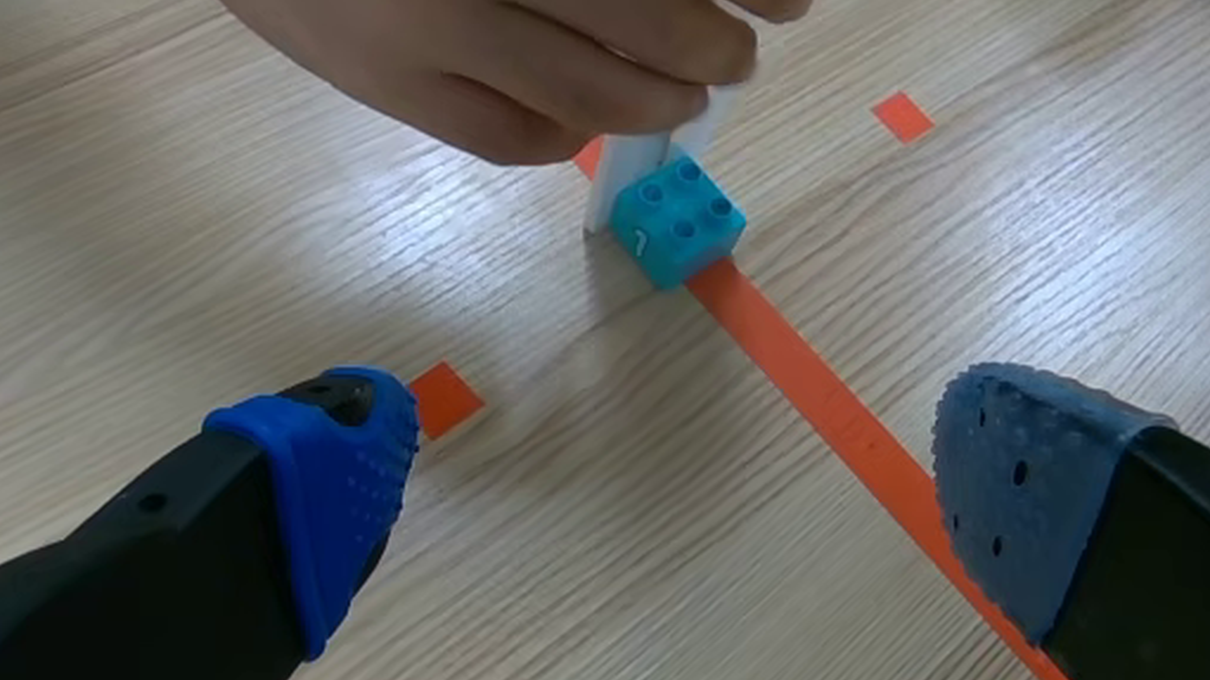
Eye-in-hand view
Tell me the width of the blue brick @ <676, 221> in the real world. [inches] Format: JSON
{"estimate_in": 1.4}

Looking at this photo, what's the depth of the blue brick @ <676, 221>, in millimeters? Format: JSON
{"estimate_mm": 295}

